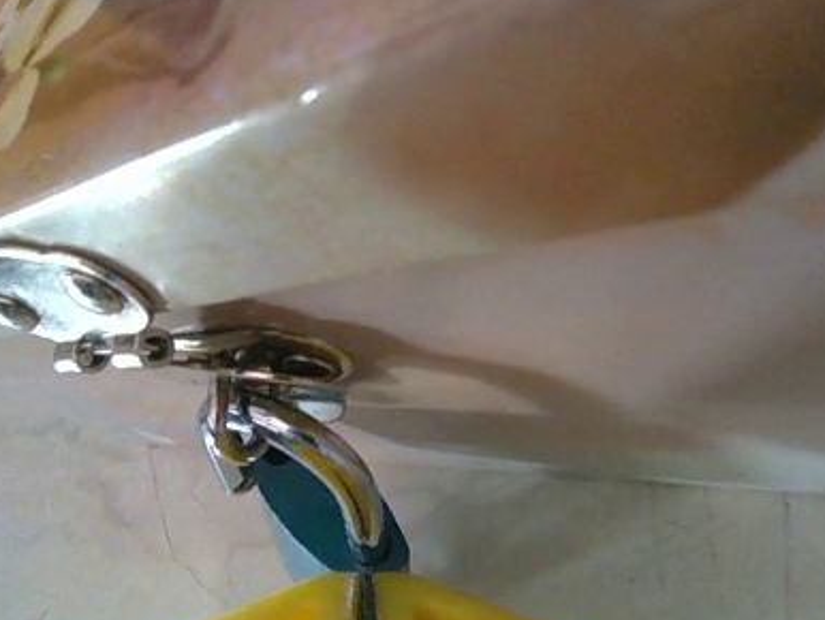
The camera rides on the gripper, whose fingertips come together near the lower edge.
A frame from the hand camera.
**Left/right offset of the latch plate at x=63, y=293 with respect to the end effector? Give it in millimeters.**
I'd say 24 mm to the left.

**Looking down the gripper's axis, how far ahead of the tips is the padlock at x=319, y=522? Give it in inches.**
0.3 in ahead.

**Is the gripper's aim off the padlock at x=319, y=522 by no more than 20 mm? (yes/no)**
yes

